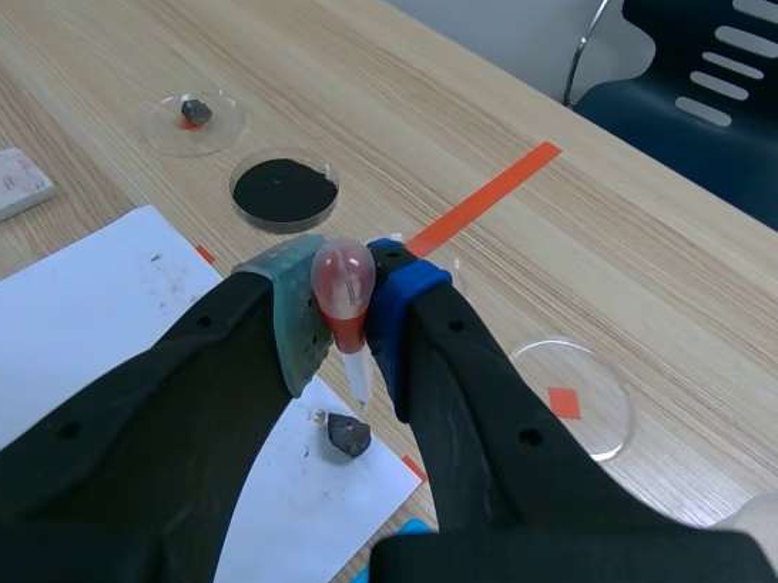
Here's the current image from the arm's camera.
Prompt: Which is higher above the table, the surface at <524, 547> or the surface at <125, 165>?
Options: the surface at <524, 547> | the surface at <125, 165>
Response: the surface at <524, 547>

